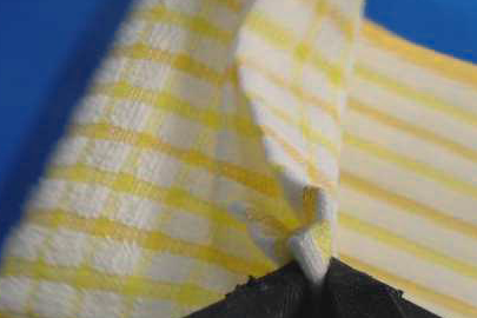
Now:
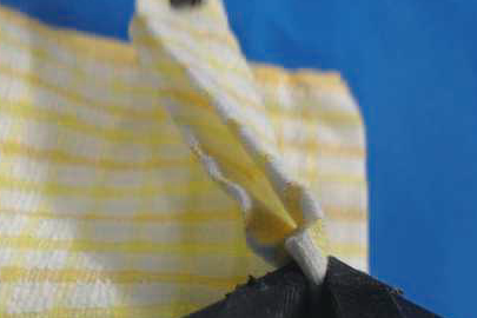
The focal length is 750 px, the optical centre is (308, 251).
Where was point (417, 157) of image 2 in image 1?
out of view
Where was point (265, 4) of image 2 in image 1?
out of view
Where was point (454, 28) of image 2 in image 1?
out of view
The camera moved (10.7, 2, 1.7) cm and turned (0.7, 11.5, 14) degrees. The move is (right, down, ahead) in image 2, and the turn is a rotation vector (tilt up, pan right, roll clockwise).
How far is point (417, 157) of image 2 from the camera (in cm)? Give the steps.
Same point in image 1: out of view, so can't triangulate
Estimated depth ≈ 26.1 cm
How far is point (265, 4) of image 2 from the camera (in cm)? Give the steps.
Same point in image 1: out of view, so can't triangulate
Estimated depth ≈ 27.2 cm
